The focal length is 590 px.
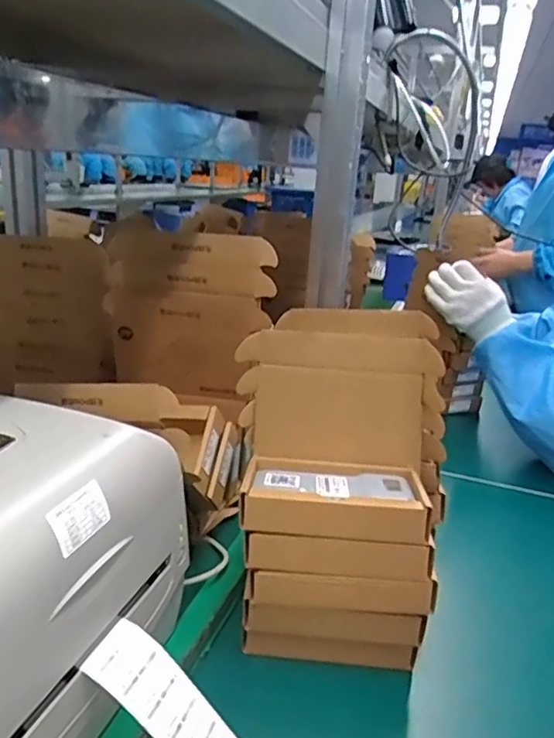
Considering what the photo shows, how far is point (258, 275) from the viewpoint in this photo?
1.764ft

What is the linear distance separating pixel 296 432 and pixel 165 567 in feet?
0.480

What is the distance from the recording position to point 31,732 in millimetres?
284

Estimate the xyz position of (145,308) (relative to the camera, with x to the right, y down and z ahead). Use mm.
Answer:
(-119, -55, 534)

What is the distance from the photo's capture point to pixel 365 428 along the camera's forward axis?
472 millimetres

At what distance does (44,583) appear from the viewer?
0.290 meters

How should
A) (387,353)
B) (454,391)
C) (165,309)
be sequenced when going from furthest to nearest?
1. (454,391)
2. (165,309)
3. (387,353)

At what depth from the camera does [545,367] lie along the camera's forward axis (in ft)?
2.418

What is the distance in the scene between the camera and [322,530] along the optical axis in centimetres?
40.7

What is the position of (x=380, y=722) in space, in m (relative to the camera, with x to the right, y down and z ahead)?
(0.075, 0.256, 0.424)

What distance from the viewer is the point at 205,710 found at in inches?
13.67

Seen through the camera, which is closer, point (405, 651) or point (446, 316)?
point (405, 651)

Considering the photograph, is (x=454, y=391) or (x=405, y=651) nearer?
(x=405, y=651)

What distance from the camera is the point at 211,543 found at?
54.0 cm

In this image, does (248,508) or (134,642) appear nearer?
(134,642)

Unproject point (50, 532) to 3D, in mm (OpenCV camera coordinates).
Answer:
(-112, 81, 289)

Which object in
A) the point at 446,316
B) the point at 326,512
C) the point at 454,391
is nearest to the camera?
the point at 326,512

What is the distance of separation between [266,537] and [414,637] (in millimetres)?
132

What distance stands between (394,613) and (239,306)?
283 millimetres

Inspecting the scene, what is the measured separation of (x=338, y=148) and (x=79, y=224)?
1.521ft

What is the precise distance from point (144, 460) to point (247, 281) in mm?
223

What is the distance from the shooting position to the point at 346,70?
639mm

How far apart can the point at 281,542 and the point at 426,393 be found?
162 mm
